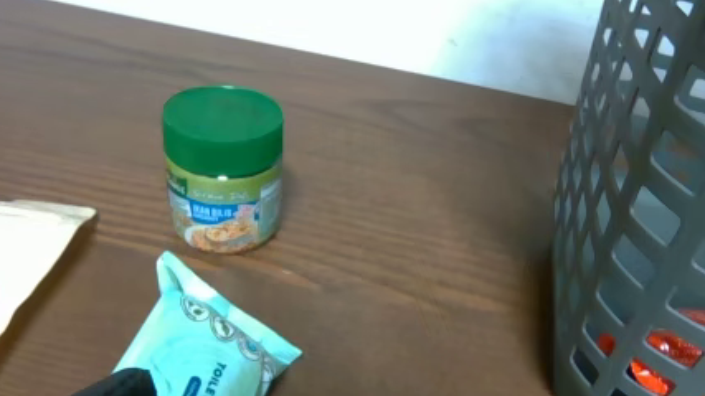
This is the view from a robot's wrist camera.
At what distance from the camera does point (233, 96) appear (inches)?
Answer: Maybe 13.0 in.
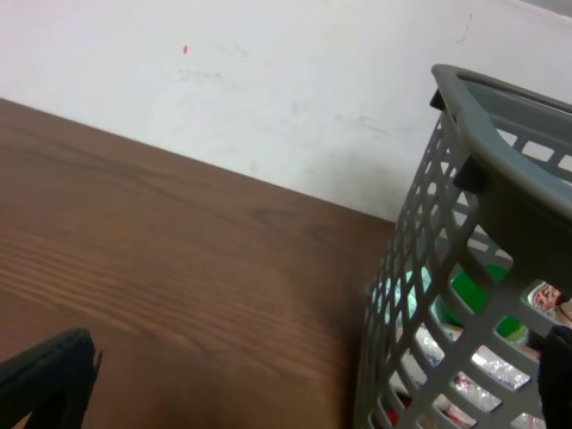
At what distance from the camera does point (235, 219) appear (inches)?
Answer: Maybe 21.4 in.
